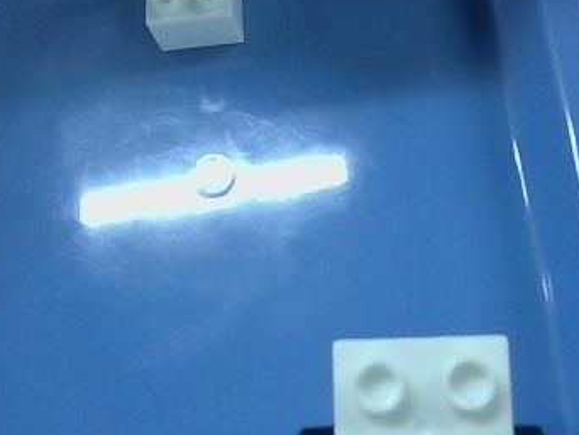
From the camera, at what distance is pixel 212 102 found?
29.5 centimetres

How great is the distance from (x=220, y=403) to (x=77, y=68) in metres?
0.140

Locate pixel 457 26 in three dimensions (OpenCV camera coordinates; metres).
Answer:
(0.063, -0.072, 0.289)

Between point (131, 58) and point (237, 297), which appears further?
point (131, 58)

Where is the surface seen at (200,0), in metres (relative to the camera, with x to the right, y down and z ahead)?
(-0.031, -0.077, 0.282)

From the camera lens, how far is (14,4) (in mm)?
324

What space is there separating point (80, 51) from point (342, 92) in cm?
10.4

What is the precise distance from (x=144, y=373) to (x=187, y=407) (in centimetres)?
1.9

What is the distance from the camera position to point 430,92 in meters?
0.282

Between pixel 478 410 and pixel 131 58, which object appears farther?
pixel 131 58

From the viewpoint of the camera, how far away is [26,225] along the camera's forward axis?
29.1 centimetres

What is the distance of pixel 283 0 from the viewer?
304 mm

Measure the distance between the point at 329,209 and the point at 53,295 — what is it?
9.9 centimetres

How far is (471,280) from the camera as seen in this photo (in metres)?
0.257

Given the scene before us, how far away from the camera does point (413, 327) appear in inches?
10.07

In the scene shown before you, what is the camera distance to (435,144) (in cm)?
27.5

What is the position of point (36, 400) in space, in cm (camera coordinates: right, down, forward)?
(-8.3, 6.0, 27.0)

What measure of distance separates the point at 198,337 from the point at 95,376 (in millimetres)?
36

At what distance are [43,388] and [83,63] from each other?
122 mm

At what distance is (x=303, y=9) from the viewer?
11.88 inches

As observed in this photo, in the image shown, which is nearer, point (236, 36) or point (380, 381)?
point (380, 381)

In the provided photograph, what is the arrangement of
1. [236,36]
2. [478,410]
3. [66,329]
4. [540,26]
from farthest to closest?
[236,36]
[66,329]
[540,26]
[478,410]

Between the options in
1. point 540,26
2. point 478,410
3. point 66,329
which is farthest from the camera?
point 66,329
